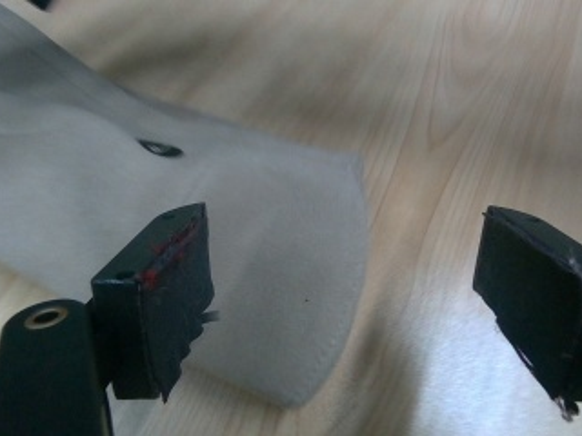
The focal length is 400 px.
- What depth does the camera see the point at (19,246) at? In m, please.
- Approximately 0.125 m.
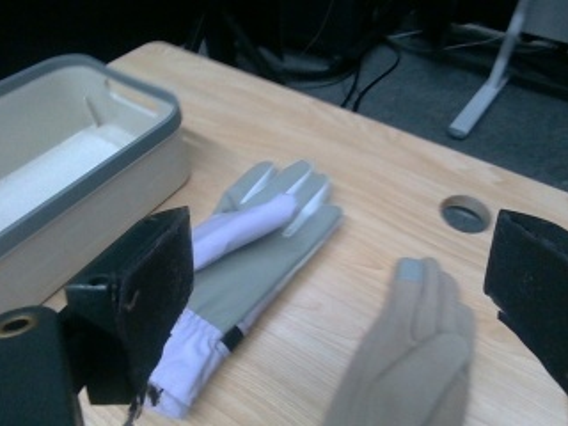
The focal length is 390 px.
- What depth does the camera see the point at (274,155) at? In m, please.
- Approximately 0.443 m.
